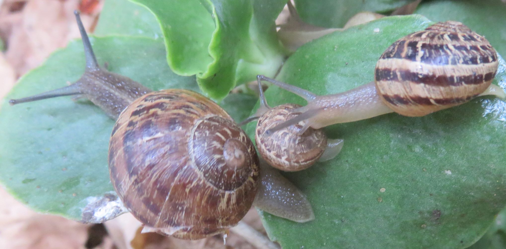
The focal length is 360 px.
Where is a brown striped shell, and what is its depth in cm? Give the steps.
Pixel: (182, 164)
Endpoints: (125, 109), (239, 220)
Apparent size = √((239 − 125)² + (220 − 109)²) = 159 px
Physical size ≈ 3.1 cm
Depth = focal length × physical size / apparent size = 360 × 3.1 / 159 = 7.0 cm
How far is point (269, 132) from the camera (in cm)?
7.1
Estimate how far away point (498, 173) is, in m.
0.061
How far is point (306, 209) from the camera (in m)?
0.074
